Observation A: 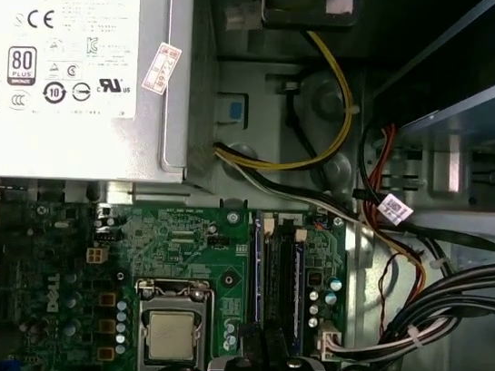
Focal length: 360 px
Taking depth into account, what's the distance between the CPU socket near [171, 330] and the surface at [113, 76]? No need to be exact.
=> 184 millimetres
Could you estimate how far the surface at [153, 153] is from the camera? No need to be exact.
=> 108 millimetres
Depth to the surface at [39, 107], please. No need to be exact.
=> 108 millimetres
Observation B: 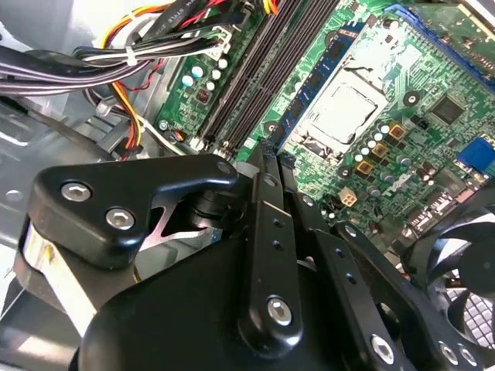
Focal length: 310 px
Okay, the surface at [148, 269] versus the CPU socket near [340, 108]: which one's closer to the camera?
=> the CPU socket near [340, 108]
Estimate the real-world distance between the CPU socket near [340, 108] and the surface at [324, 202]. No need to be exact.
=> 89 millimetres
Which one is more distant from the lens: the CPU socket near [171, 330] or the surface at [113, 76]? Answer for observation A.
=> the CPU socket near [171, 330]
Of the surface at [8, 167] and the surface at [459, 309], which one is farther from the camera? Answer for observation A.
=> the surface at [459, 309]
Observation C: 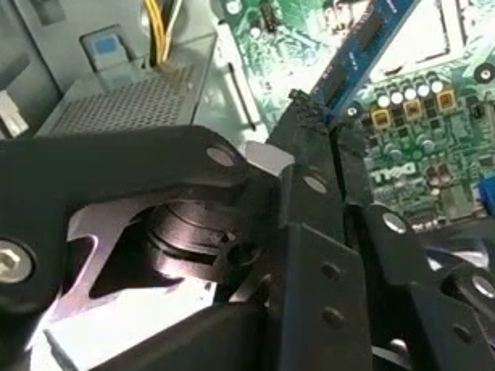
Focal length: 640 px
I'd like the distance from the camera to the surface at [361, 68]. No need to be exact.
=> 163 millimetres
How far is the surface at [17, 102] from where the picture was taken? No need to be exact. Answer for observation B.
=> 237 millimetres
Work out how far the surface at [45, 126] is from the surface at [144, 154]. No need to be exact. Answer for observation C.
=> 231 millimetres
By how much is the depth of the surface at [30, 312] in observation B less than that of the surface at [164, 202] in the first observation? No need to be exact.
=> 65 millimetres
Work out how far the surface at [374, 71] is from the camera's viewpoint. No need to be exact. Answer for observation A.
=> 259 millimetres
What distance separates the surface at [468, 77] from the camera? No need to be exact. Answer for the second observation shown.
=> 217 millimetres
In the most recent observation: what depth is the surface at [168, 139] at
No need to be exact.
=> 111 millimetres
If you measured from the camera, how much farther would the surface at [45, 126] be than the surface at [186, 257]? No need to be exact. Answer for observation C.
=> 207 millimetres
